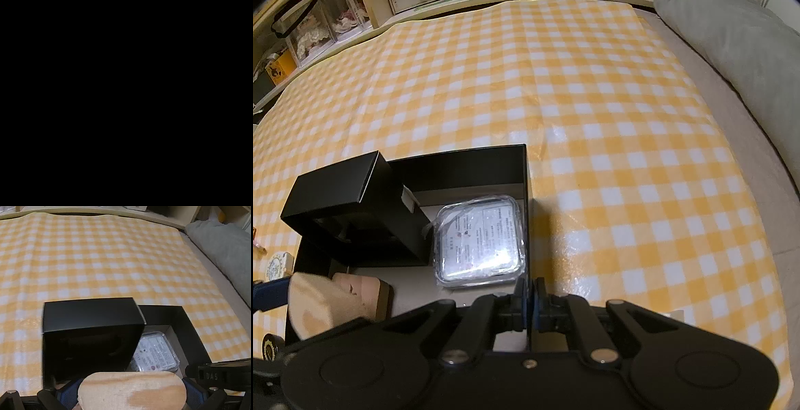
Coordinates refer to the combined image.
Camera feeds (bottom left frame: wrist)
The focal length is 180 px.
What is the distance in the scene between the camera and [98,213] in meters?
0.608

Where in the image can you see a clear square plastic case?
(156,353)

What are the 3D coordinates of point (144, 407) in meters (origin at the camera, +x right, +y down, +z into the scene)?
(0.013, 0.072, 0.112)

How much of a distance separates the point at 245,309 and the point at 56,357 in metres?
0.575

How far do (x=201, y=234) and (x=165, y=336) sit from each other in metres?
0.566

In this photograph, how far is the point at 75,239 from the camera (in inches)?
18.05

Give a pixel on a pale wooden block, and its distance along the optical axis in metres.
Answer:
(132,399), 0.117 metres

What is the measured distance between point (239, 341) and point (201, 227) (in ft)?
1.750

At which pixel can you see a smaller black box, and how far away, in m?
(90, 336), 0.175 m

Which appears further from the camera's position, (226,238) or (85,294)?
(226,238)

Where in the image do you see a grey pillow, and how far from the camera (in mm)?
[238, 247], 549 mm

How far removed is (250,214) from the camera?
2.368 ft

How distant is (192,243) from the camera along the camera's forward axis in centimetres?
69.3

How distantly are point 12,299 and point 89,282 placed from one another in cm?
16.2

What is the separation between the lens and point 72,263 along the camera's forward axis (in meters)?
0.390

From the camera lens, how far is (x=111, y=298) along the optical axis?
0.198 meters

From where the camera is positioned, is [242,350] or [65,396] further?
[242,350]

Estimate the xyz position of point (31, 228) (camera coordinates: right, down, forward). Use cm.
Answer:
(-27.6, -25.0, 43.2)

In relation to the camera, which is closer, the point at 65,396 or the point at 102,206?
the point at 65,396

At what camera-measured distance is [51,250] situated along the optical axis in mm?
404

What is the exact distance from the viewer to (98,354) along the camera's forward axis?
0.205 metres
